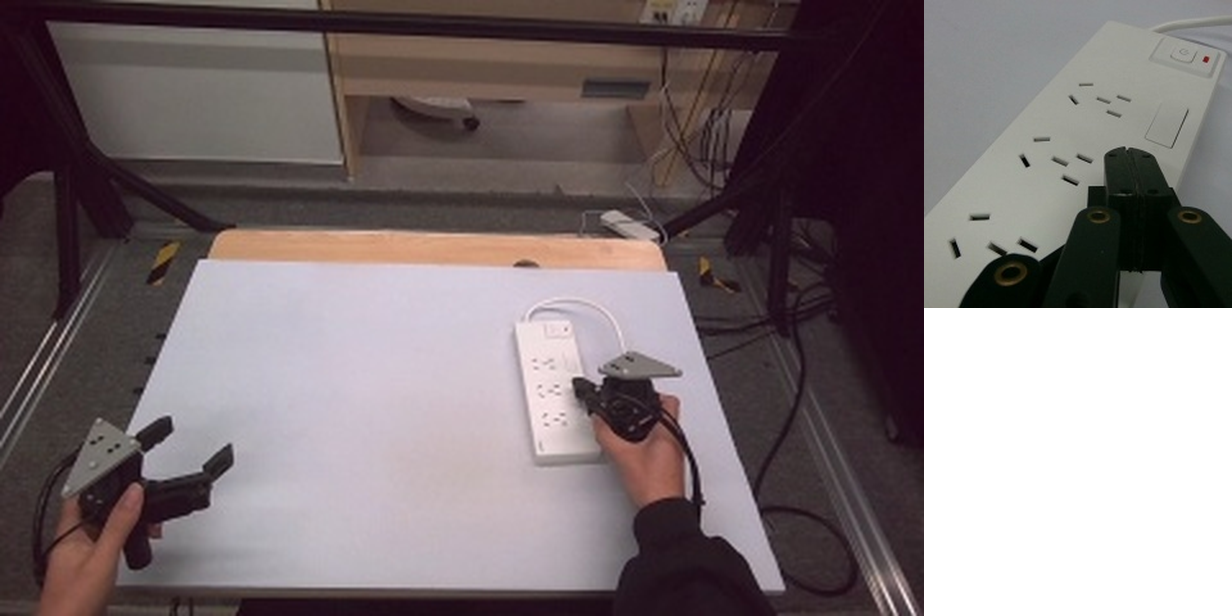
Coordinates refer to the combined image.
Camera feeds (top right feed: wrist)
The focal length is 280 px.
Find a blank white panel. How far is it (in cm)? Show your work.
Pixel: (1167, 126)
Edges: (1154, 117), (1180, 128)
Apparent size = √((1180 − 1154)² + (128 − 117)²) = 28 px
Actual size ≈ 1.4 cm
Depth = focal length × actual size ÷ apparent size = 280 × 1.4 ÷ 28 = 14.0 cm
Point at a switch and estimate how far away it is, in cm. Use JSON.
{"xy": [1182, 54], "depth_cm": 16.8}
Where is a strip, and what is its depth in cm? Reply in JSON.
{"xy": [1042, 159], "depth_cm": 12.4}
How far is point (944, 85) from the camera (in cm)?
18.8
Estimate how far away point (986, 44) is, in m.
0.217
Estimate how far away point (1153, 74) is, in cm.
15.9
